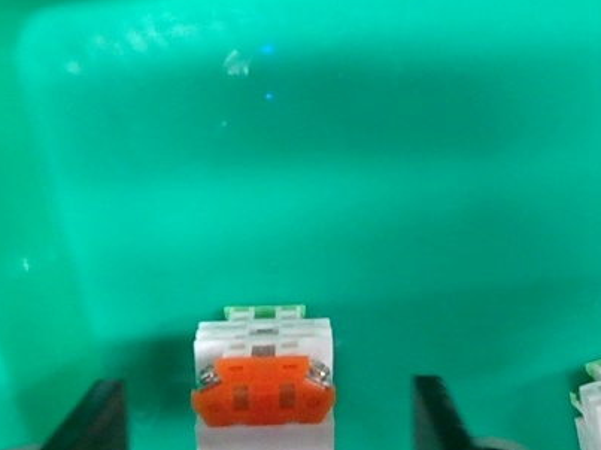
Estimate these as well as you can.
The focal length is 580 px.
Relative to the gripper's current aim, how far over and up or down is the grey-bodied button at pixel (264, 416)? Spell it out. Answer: One millimetre left, then eight millimetres up.
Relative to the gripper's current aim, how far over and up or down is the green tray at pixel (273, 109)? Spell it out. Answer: One millimetre right, then eighty-eight millimetres up.
